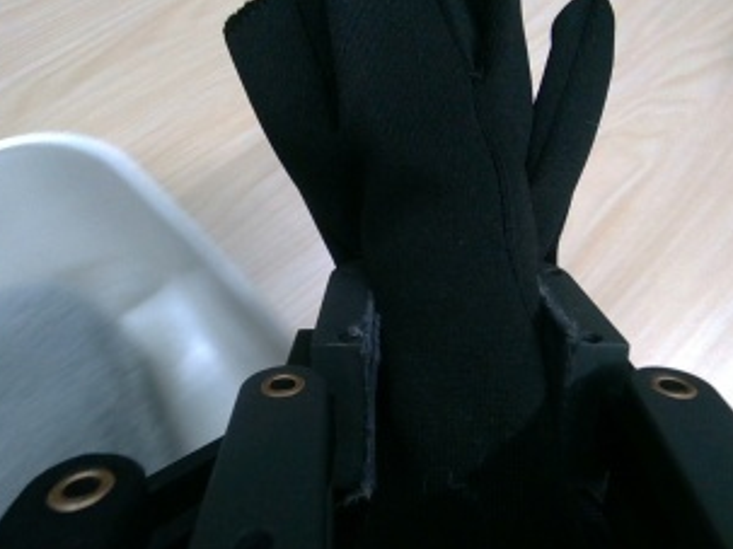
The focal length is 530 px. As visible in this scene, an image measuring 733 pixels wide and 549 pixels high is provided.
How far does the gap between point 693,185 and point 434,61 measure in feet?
0.951

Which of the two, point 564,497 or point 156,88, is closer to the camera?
point 564,497

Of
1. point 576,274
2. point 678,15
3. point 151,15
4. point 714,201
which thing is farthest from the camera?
point 678,15

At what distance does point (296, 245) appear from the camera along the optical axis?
276mm

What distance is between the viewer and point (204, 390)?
0.246m

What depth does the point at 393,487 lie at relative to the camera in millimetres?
83

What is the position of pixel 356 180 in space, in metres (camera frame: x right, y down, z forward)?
(-0.002, -0.017, 0.095)

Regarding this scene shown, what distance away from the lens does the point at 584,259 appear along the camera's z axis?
0.282 metres

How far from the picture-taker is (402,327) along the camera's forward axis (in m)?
0.087

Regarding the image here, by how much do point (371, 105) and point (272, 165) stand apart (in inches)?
8.48

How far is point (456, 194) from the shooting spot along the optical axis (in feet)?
0.281

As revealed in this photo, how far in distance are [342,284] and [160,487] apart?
0.042m

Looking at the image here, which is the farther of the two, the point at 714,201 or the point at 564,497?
the point at 714,201

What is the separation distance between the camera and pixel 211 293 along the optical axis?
0.835ft

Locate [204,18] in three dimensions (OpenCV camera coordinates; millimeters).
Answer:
(-100, -159, 330)

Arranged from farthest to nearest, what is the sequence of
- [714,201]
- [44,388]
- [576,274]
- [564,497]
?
[714,201], [576,274], [44,388], [564,497]

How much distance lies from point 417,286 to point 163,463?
0.634ft

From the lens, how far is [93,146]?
0.182 metres

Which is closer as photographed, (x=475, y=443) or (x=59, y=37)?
(x=475, y=443)

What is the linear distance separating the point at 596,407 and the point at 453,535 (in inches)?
1.18

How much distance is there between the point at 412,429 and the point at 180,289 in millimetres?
201

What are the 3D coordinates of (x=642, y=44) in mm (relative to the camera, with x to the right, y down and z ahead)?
(190, -158, 346)

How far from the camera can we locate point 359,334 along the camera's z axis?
0.080 m
